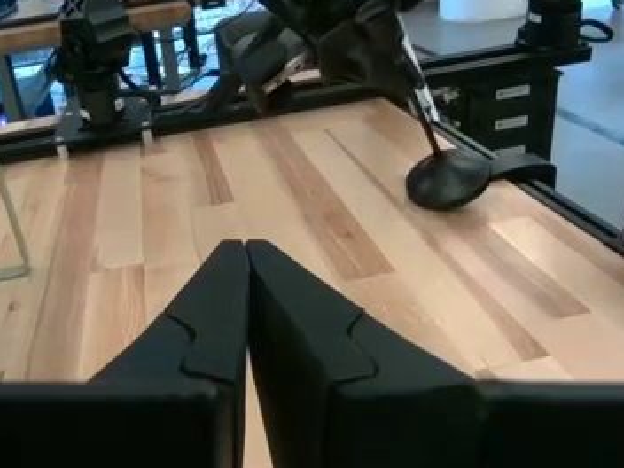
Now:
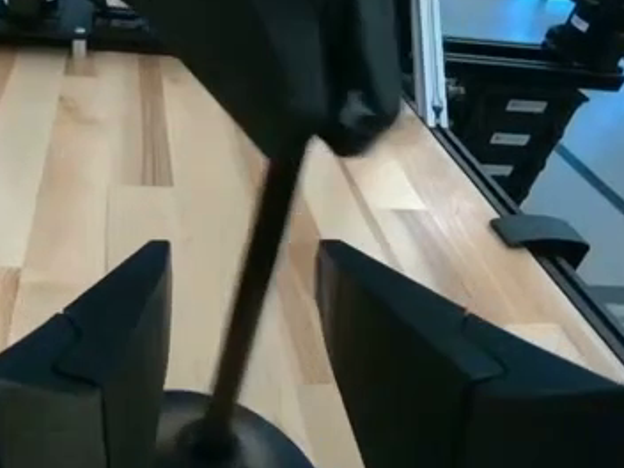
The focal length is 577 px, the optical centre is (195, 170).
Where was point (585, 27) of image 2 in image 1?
[539, 19]
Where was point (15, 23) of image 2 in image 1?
[98, 132]
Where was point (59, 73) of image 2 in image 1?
[137, 156]
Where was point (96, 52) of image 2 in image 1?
[160, 137]
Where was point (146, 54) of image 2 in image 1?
[196, 130]
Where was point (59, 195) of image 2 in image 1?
[157, 223]
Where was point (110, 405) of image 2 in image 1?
on the gripper
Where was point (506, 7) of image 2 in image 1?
hidden
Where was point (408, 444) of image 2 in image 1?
on the gripper
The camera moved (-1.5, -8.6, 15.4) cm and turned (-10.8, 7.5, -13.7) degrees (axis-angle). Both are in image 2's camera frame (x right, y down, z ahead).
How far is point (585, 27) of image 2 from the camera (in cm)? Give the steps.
Same point in image 1: (539, 19)
Lens distortion: too large to triangulate
Depth by eye ≈ 62.6 cm
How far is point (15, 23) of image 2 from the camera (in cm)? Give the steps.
Same point in image 1: (98, 132)
Lens distortion: small
Corrected for the turn = (98, 132) rotated by (10.8, -7.5, 13.7) degrees = (40, -15)
Shift in y = -15 − 23 = -38 px
Pixels from centre = -15 − 170 = -185 px
Depth = (focal length × move down − pixels from centre × move ahead) / shift = (577 × (-8.6) − (-185) × 15.4) / (-38) = (-4962.2 − (-2849)) / (-38) = -2113.2 / (-38) = 55.6 cm
